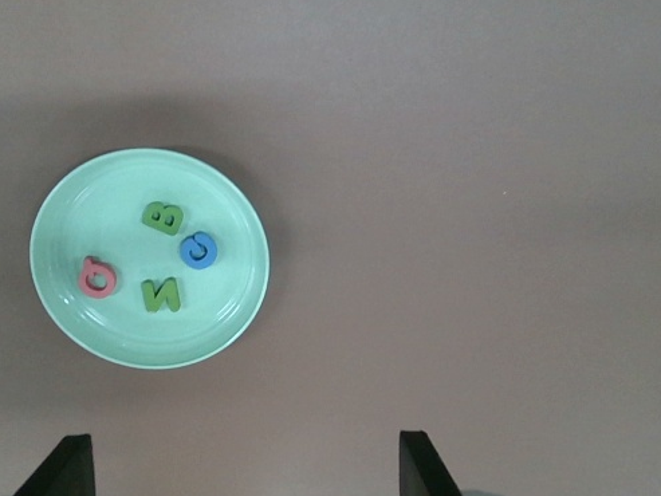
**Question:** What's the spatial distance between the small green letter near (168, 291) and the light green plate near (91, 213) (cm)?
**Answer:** About 9.3 cm

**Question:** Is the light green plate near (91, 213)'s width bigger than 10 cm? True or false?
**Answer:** True

